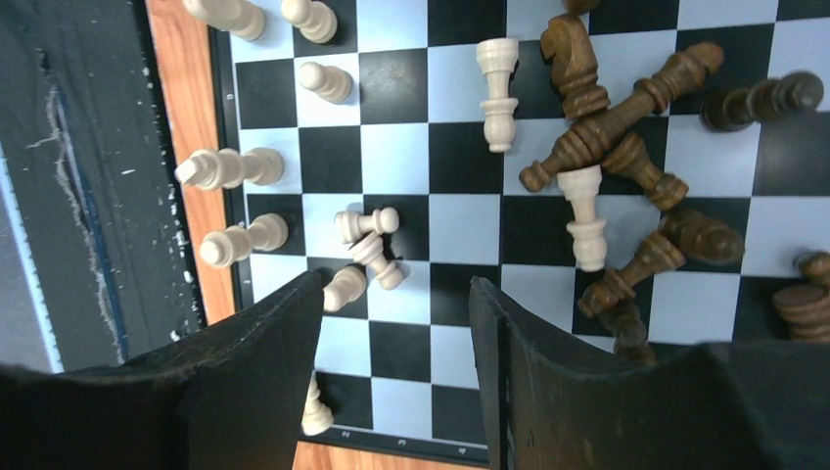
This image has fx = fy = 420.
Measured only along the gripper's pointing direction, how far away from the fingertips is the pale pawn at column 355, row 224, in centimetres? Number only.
4.2
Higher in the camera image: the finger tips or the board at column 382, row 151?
the board at column 382, row 151
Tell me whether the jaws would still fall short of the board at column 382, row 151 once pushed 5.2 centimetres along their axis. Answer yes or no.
yes
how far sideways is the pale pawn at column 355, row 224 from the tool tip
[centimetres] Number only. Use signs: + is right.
-1.9
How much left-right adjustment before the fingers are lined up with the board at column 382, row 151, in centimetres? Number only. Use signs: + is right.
-0.7
